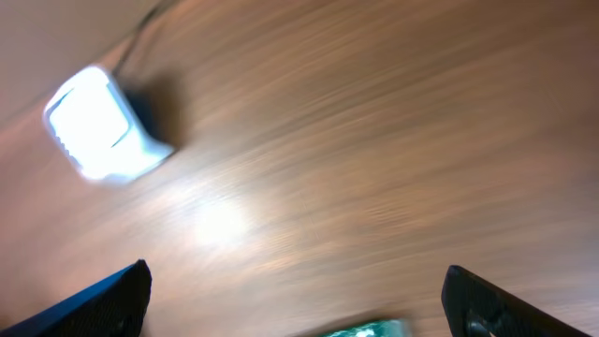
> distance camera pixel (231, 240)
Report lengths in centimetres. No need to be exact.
The camera is 39 centimetres from pixel (231, 240).
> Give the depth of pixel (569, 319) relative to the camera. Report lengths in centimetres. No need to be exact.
Roughly 28 centimetres from the viewpoint.
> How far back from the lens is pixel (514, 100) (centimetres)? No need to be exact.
29 centimetres.
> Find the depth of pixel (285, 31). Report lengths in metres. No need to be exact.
Somewhere near 0.37 metres.
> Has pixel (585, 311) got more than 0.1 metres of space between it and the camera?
yes
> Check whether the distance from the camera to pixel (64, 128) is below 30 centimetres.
no
